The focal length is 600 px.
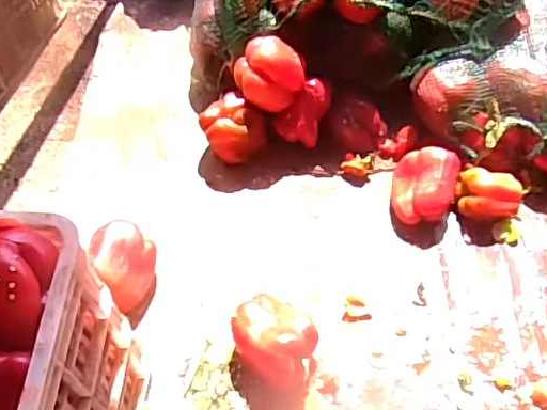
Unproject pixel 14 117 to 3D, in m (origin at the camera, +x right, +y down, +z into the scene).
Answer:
(-0.500, -0.168, 1.152)

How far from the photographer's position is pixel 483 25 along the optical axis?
95.7cm

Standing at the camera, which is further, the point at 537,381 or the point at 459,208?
the point at 459,208

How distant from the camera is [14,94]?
119.1 cm

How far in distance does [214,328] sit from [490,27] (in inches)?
25.25

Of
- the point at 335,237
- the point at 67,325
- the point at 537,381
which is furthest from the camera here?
the point at 335,237

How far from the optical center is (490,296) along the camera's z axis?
0.847 m

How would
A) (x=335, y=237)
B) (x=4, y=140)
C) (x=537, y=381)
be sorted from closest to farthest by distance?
(x=537, y=381)
(x=335, y=237)
(x=4, y=140)

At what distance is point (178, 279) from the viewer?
878 mm

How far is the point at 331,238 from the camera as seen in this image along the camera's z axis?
917mm

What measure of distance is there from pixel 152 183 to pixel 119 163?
0.261 feet

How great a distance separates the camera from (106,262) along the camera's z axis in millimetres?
793

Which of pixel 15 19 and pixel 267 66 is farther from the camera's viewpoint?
pixel 15 19

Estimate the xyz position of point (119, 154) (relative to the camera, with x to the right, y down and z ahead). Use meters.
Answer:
(-0.271, -0.089, 1.047)

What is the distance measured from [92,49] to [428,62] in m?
0.696

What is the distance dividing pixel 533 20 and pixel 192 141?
603mm

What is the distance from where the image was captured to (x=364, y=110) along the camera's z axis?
100.0 cm

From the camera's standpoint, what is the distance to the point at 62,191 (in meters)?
1.009

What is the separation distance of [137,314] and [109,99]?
48.0 centimetres

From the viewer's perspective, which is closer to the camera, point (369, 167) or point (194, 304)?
point (194, 304)

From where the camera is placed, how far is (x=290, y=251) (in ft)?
2.966

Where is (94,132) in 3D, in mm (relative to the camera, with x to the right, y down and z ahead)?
(-327, -132, 1091)

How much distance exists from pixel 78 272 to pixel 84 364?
10.1cm
